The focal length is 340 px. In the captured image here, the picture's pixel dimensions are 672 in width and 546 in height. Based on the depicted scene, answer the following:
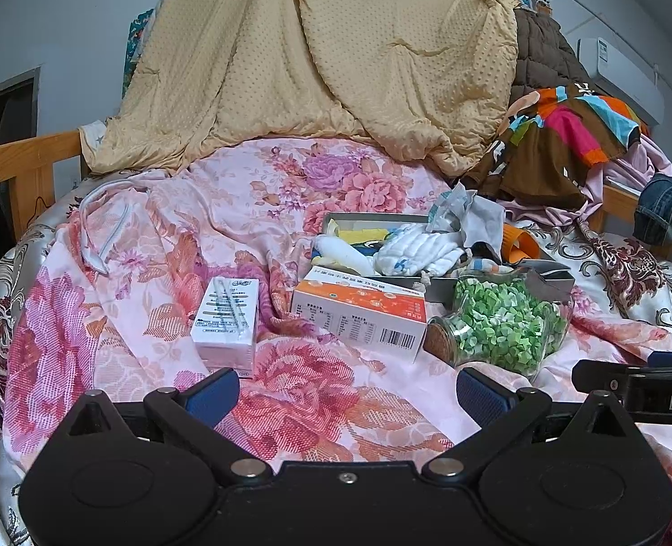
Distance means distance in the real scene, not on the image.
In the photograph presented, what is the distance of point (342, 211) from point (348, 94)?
1.277 feet

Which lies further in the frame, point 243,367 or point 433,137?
point 433,137

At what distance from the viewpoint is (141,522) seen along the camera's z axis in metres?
0.04

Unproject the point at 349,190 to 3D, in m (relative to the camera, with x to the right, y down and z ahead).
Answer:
(0.027, -0.171, 0.684)

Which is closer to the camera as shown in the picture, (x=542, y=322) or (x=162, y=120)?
(x=542, y=322)

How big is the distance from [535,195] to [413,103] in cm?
50.3

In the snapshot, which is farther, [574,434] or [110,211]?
[110,211]

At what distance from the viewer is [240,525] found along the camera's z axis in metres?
0.04

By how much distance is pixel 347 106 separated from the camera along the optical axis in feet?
2.61

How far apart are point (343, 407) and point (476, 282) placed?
0.21 metres

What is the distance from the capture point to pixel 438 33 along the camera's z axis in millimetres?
867

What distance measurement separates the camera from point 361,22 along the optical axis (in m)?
0.87

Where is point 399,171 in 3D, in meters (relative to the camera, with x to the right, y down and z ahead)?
(0.144, -0.234, 0.744)

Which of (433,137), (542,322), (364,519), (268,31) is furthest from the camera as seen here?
(268,31)

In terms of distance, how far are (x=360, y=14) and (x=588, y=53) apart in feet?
3.95

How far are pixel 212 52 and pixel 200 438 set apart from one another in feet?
3.56

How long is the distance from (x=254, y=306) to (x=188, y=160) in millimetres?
552

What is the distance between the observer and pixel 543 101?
25.54 inches

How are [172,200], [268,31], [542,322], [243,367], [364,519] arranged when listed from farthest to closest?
[268,31] > [172,200] > [542,322] > [243,367] > [364,519]

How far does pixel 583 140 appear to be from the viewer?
52.0 cm

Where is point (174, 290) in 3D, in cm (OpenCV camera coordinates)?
(-13.6, 1.4, 26.0)

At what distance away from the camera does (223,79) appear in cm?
76.6

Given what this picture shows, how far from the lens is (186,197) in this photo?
0.45 meters
